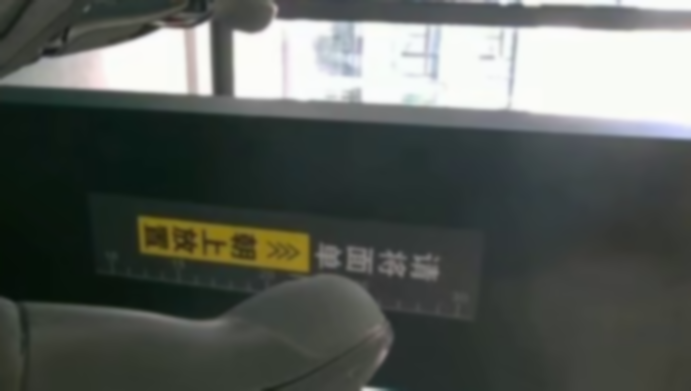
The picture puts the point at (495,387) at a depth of 309 millimetres.
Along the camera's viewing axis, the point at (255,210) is 300 millimetres out.
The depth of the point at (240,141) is 289 millimetres.
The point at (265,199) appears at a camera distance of 297 millimetres.
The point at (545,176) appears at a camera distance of 271 millimetres.
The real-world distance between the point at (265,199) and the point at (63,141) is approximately 106 millimetres.
